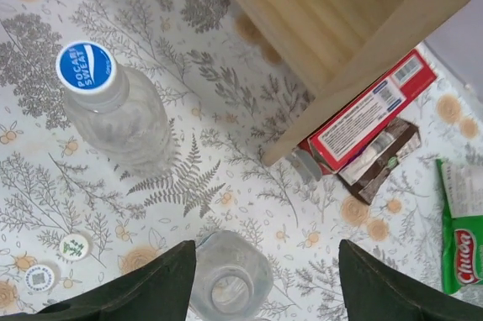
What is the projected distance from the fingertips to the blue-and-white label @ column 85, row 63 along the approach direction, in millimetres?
81 millimetres

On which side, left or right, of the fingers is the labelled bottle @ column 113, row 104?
Left

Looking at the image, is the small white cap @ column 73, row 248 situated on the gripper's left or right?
Left

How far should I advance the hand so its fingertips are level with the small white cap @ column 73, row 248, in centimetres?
10.5 centimetres

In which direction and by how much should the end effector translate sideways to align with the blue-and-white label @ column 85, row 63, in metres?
Left: 0.093 metres

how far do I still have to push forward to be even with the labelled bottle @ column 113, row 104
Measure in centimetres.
8.3 centimetres

